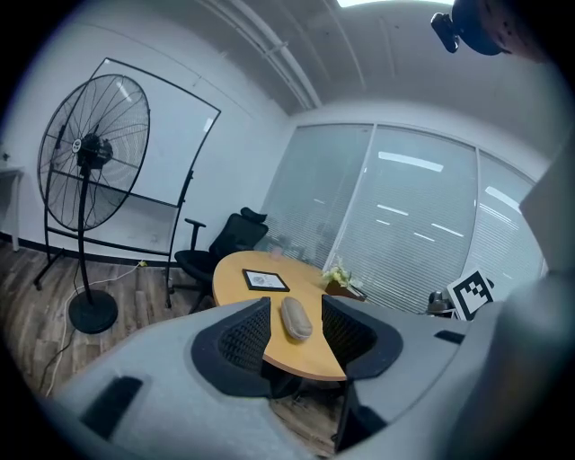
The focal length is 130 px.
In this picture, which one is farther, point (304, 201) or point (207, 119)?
point (304, 201)

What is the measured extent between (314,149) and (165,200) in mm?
1562

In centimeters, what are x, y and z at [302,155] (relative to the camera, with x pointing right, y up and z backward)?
(13.6, 90.7, -152.9)

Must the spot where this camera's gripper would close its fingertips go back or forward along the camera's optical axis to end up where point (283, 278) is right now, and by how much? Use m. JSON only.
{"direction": "forward", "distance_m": 0.623}

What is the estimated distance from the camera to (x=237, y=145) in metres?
1.36

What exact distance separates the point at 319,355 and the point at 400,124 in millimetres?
1841

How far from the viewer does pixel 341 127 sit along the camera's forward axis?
129.1cm

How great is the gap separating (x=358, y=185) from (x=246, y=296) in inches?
47.12

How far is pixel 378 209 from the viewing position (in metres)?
1.01

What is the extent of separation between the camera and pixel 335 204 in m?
1.23

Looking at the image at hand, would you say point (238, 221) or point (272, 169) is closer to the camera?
point (238, 221)

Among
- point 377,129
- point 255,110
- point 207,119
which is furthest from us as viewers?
point 255,110

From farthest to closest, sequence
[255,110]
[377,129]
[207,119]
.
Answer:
1. [255,110]
2. [377,129]
3. [207,119]

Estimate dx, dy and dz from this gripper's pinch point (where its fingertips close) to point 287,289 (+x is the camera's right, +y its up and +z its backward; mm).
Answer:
(-27, -221, -485)

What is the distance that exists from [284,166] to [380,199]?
119.7 cm

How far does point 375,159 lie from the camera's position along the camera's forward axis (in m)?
1.06

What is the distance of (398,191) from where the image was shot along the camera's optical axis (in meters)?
0.93

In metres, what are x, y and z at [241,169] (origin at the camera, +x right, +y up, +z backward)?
(-0.590, 0.721, -1.473)

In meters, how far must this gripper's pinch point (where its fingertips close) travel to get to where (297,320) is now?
0.32

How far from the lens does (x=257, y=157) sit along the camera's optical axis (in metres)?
1.57

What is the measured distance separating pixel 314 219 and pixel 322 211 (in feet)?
0.37

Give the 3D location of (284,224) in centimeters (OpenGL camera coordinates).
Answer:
(-7.6, 6.8, -151.5)

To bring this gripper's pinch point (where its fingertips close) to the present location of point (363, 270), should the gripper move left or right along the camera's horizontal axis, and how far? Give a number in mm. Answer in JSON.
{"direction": "right", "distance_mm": 577}

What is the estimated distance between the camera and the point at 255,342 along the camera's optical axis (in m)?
0.07

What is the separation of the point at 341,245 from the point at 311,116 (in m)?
1.77

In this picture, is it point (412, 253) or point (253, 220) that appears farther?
point (253, 220)

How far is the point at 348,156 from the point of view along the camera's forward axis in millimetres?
1219
